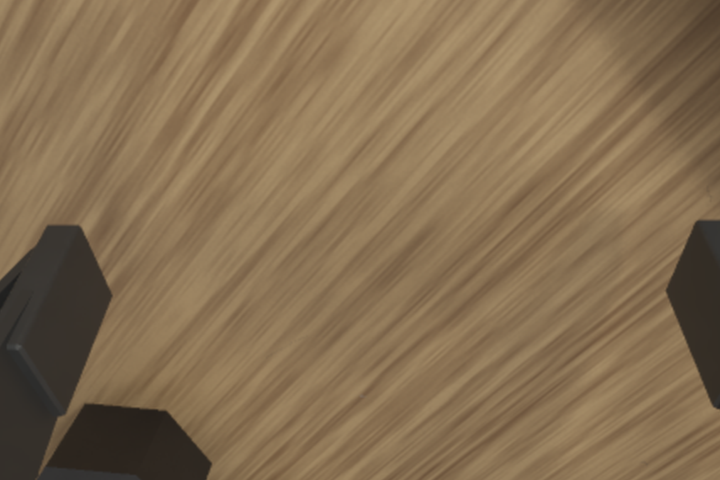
how far left or right do the fingers have to go to be in line with the nut
=> left: 0.064 m
Distance the end effector must still advance to come level with the surface at (212, 384)?
=> 0.012 m
How far does the surface at (212, 384) sit to either side of the jaws?
=> left: 0.047 m
